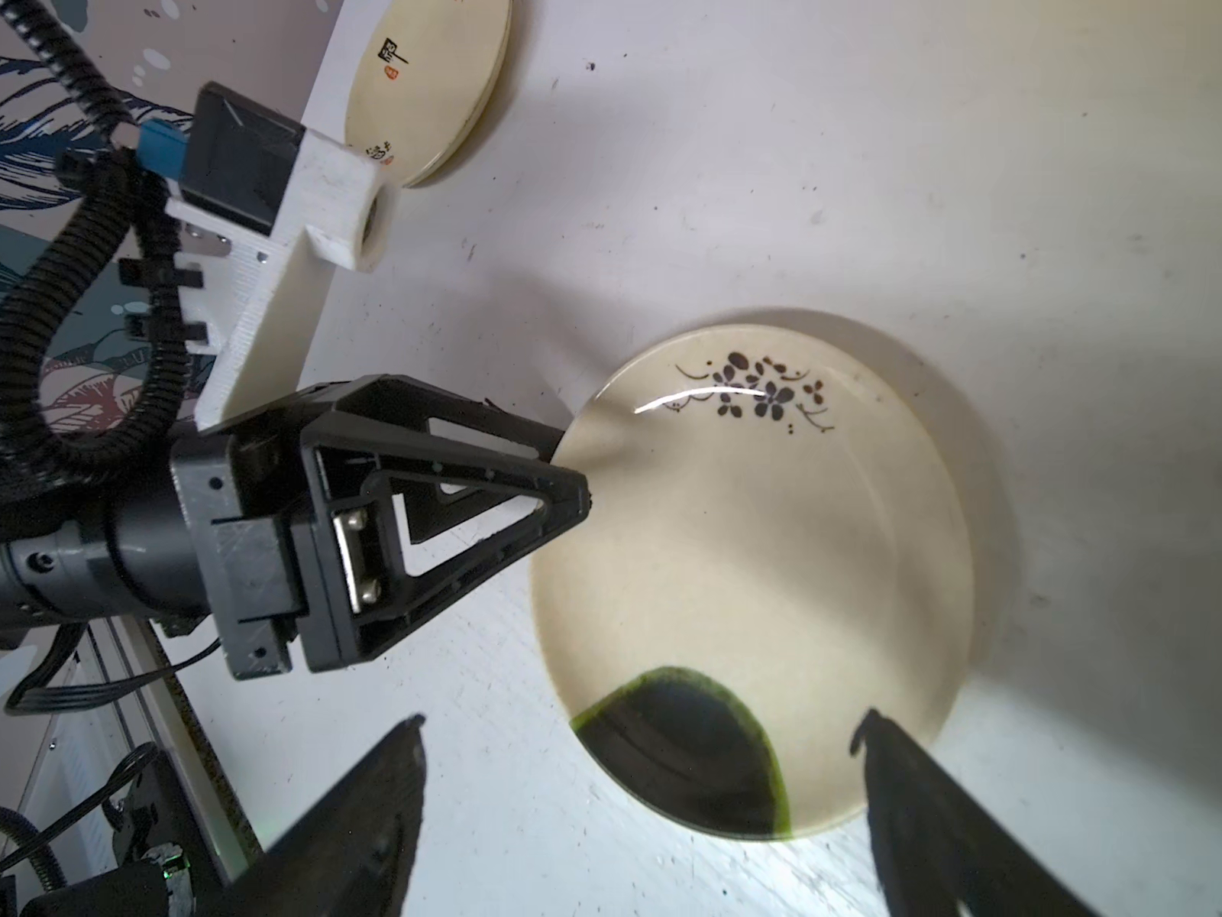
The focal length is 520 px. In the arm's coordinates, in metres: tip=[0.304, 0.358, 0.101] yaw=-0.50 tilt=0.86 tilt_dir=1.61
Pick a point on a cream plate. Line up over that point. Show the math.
Cream plate: at (752, 600)
Spot straight below the gripper: (782, 682)
Error right in the image ≈ -0.009 m
Error up in the image ≈ 0.023 m
Image right, in the arm's axes = (cos(yaw), sin(yaw)) = (cos(-0.50), sin(-0.50)) = (0.878, -0.479)
Image up, in the arm's axes = (-sin(yaw), cos(yaw)) = (0.479, 0.878)
Move = error right * image right + error up * image up = -0.009 * (0.878, -0.479) + 0.023 * (0.479, 0.878) = (0.003, 0.025) m
Target = tip + move = (0.304, 0.358) + (0.003, 0.025) = (0.307, 0.383) m
Distance to move = sqrt(0.003^2 + 0.025^2) = 0.025 m
Lined up already (within 0.02 m)? 0.025 >= 0.02, so no
